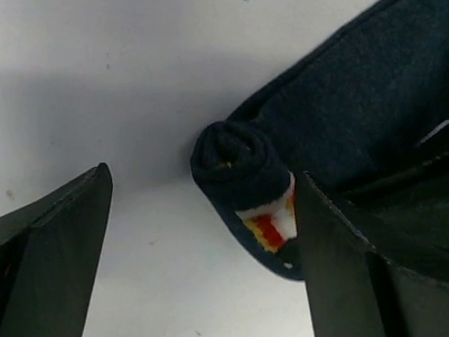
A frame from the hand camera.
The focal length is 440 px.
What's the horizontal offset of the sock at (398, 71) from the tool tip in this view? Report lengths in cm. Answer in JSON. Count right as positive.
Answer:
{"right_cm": 8.5}
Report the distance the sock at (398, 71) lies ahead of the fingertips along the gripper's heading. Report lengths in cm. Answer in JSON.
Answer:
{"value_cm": 6.4}
